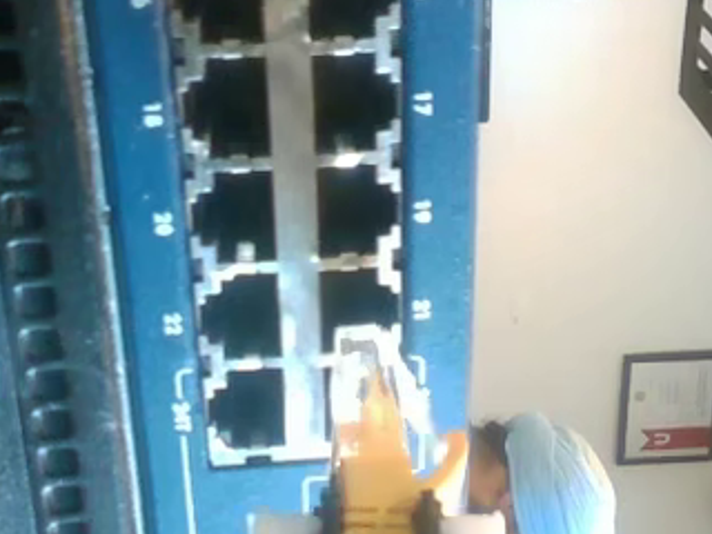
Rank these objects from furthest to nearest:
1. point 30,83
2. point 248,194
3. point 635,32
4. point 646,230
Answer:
point 646,230 → point 635,32 → point 248,194 → point 30,83

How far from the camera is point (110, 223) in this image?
16.3cm

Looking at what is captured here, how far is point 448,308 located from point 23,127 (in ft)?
0.194

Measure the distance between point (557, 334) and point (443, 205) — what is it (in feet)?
12.460

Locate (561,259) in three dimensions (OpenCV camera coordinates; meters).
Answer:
(0.573, -0.022, 3.758)

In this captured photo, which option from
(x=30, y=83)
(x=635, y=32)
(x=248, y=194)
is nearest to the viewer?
(x=30, y=83)

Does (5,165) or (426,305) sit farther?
(426,305)

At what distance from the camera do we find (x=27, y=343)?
15.8 cm

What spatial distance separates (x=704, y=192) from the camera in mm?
3661

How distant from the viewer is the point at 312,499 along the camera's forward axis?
18.9 centimetres

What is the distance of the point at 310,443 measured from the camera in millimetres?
183

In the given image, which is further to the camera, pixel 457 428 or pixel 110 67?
pixel 457 428

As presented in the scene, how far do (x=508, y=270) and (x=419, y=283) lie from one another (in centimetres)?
361.4

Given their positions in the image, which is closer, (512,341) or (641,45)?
(641,45)

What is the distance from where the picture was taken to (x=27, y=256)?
0.502 ft

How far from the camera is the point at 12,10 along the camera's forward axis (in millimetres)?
139

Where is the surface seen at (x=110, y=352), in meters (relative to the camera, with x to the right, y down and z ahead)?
(-0.029, 0.010, 0.163)

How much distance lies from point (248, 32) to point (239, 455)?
0.060 metres

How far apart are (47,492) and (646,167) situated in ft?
11.547

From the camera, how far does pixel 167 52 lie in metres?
0.153

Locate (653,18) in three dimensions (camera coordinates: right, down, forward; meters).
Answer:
(0.730, -0.610, 3.314)

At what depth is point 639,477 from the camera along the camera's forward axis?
4.365 meters
